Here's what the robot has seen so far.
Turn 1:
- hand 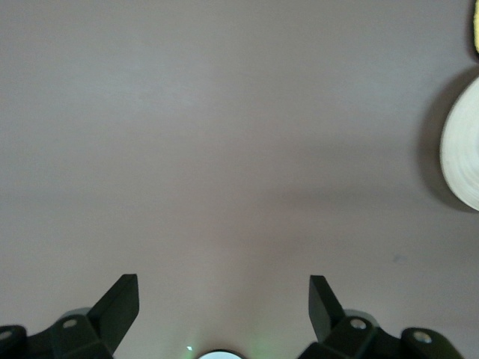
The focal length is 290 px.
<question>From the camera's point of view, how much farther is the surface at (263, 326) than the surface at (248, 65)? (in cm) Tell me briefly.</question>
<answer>Roughly 13.2 cm.</answer>
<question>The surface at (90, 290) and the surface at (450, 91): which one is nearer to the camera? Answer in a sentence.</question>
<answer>The surface at (450, 91) is nearer.</answer>
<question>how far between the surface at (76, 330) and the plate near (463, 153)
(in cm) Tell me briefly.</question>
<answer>Estimated: 67.1 cm.</answer>
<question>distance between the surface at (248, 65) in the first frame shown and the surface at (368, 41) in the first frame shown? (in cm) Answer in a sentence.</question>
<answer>They're about 22.5 cm apart.</answer>
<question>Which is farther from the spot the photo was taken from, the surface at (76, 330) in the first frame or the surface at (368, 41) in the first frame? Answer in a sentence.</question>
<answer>My answer is the surface at (368, 41) in the first frame.</answer>
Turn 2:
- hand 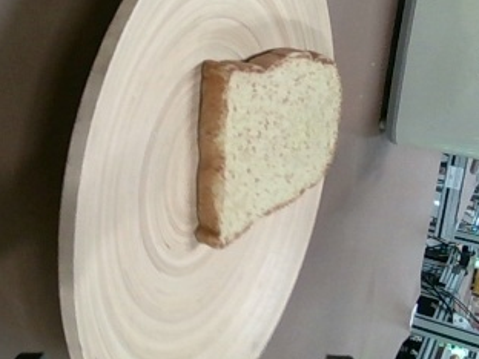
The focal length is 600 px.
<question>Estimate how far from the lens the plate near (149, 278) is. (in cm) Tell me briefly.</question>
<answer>Roughly 33.1 cm from the viewpoint.</answer>
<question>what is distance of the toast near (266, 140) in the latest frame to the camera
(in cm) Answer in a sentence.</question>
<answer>It's about 38.9 cm away.</answer>
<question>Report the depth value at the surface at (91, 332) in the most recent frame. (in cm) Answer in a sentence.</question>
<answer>It's roughly 25.5 cm from the lens.</answer>
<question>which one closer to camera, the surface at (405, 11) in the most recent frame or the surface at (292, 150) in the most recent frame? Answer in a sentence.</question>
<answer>The surface at (292, 150) in the most recent frame sits closer.</answer>
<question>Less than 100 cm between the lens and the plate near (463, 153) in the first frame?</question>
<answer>yes</answer>
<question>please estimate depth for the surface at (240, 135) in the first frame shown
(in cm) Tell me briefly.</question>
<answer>Approximately 57.0 cm.</answer>
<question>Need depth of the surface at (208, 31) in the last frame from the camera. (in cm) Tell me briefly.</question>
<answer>Roughly 33.2 cm.</answer>
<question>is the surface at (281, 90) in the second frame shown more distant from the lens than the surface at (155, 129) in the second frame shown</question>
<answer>yes</answer>
